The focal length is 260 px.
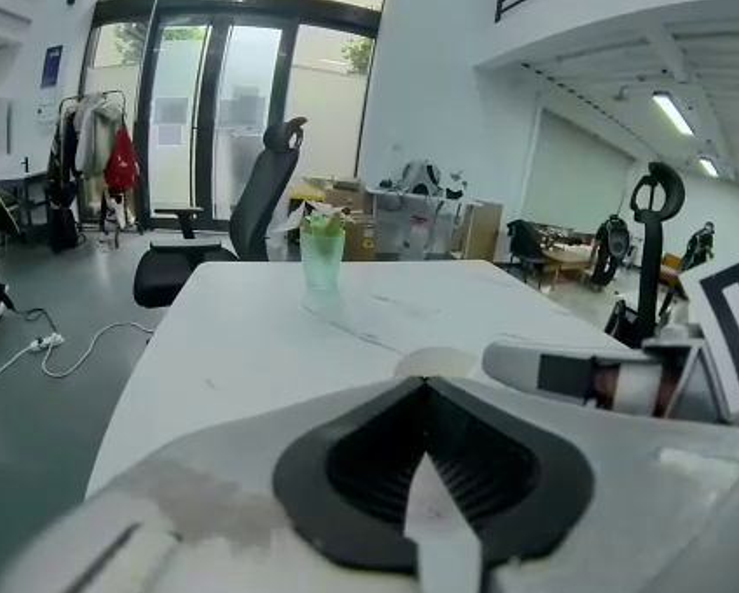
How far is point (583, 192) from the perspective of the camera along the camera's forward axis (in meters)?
3.195

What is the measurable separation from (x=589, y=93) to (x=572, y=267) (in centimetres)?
251.0

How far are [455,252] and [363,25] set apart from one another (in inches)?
112.53

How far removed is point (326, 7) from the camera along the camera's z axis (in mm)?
1771

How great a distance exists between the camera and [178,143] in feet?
7.612

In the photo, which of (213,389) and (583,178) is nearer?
(213,389)

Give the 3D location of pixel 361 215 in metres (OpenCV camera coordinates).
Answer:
(-0.085, -0.741, 2.359)

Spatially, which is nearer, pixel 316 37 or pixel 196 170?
pixel 316 37

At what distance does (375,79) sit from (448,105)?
2.858 ft

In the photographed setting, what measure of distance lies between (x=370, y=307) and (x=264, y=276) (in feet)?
0.709

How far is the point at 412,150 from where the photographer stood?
100.48 inches

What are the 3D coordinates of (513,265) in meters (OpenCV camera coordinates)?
(2.065, -0.390, 3.425)

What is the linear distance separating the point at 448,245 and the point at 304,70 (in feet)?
8.498

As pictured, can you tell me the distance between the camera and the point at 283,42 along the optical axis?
1.962 metres

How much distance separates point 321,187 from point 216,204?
1224 mm

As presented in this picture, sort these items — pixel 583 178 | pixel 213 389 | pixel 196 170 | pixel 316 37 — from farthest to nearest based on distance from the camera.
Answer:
pixel 583 178
pixel 196 170
pixel 316 37
pixel 213 389

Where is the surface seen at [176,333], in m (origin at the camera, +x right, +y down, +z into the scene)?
(-0.260, 0.058, 0.332)

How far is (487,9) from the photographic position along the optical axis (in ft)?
5.614

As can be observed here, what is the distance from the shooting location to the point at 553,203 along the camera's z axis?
3.200 metres

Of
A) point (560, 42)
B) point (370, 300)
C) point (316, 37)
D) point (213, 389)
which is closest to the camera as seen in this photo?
point (213, 389)

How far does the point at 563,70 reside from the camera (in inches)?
70.97

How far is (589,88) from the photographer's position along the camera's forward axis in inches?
75.82
